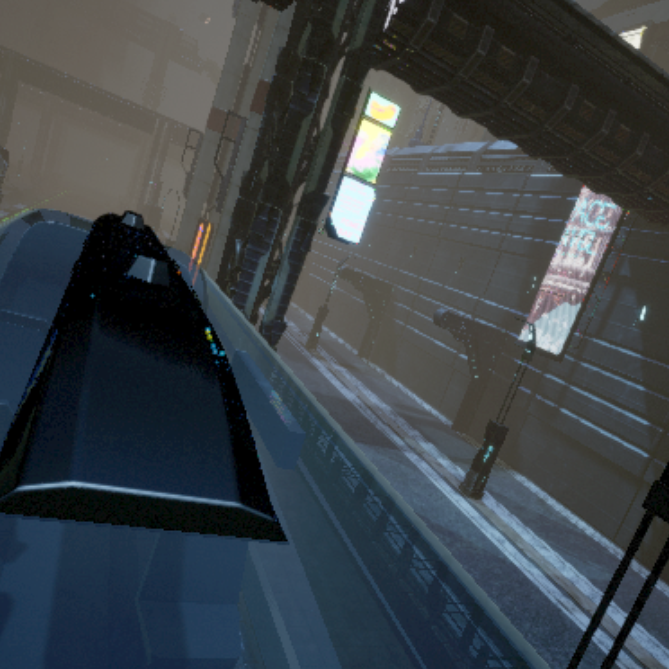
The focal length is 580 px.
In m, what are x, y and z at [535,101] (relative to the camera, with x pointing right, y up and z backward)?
(4.88, 5.51, -14.26)

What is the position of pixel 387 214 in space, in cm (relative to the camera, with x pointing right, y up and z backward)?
(375, 782, -3987)

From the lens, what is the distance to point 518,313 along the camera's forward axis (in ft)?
81.3

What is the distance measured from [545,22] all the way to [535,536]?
13.0 metres

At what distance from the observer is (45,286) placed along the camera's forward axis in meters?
6.31

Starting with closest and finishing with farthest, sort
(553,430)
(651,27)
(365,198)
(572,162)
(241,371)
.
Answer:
(241,371) → (365,198) → (572,162) → (553,430) → (651,27)

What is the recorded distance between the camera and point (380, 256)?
39633mm

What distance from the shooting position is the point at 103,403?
1.40m

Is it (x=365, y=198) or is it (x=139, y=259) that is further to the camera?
(x=365, y=198)

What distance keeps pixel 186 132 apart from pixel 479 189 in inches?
1637

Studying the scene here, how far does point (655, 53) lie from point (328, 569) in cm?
4083

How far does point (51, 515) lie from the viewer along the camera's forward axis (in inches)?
44.3

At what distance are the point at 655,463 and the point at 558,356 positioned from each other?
5599 mm

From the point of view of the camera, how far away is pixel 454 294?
29.8m

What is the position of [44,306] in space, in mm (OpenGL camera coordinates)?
(-2991, 243, -6304)

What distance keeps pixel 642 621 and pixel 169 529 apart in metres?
15.3

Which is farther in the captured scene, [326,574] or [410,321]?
[410,321]

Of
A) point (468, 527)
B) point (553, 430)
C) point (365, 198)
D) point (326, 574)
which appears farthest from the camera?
point (553, 430)

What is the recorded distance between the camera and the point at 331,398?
23740 millimetres

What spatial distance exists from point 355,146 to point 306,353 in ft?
62.6

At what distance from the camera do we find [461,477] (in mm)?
19019

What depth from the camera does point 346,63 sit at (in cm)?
1288
